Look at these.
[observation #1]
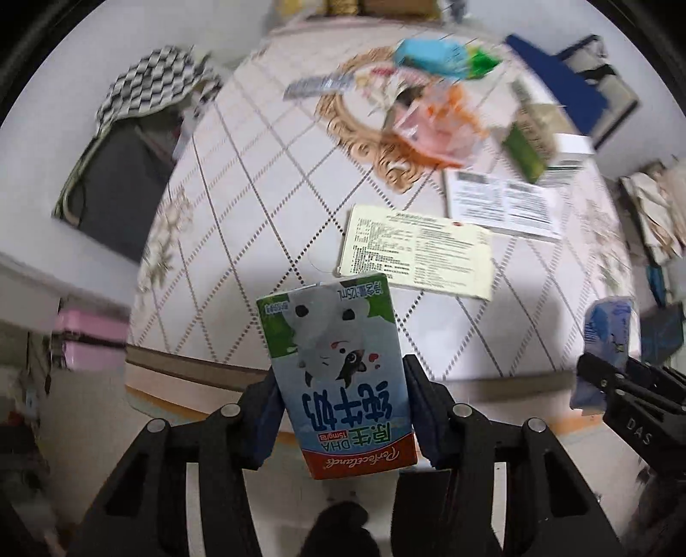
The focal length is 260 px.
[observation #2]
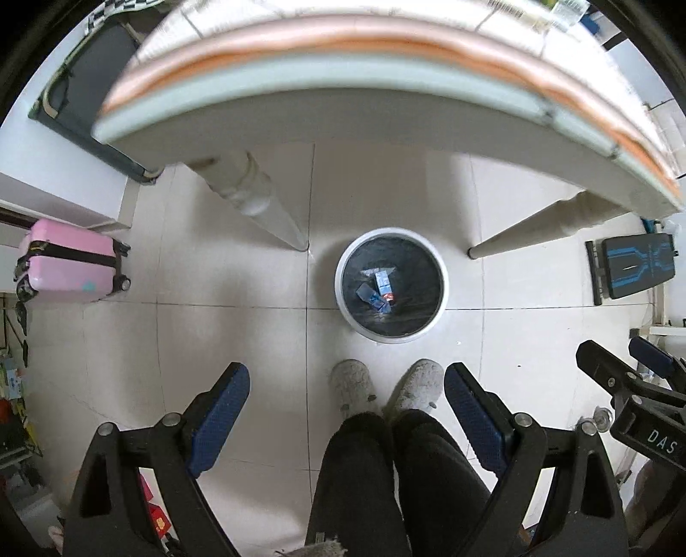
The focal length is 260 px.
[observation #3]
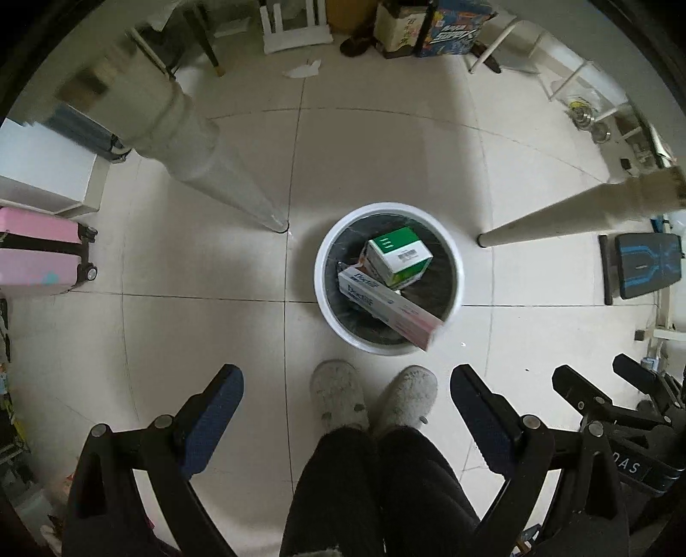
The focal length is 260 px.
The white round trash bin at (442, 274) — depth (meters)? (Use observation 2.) approximately 0.546m
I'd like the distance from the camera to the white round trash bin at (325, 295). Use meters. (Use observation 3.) approximately 0.415m
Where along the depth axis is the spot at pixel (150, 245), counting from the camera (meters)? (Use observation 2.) approximately 0.812m
